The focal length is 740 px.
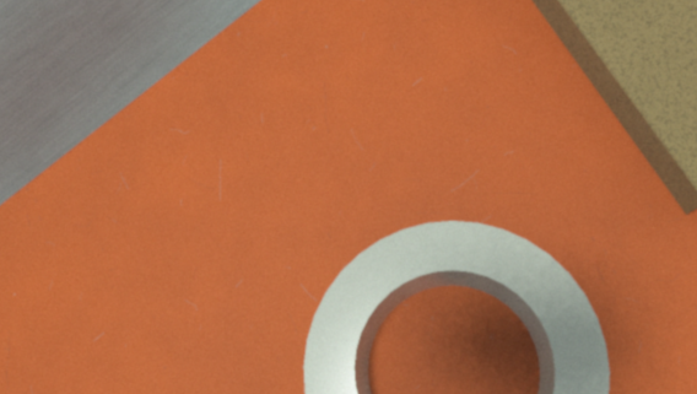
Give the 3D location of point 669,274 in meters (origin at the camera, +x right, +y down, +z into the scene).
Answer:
(0.141, 0.034, 0.321)

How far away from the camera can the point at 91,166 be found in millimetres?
371

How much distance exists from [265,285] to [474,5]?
0.557 feet

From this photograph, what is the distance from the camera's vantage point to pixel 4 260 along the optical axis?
36.5 centimetres

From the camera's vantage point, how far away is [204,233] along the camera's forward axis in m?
0.355

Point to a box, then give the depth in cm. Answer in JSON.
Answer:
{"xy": [690, 47], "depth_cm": 31.7}

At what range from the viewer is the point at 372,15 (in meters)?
0.370

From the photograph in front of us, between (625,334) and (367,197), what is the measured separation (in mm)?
131

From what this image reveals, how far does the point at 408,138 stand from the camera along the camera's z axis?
35.2 cm

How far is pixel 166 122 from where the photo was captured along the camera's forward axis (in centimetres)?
37.2

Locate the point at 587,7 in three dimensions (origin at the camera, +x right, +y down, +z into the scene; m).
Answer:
(0.106, -0.084, 0.328)

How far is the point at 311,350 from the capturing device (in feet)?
0.940

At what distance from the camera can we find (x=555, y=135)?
343 millimetres

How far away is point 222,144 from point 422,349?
0.455 feet
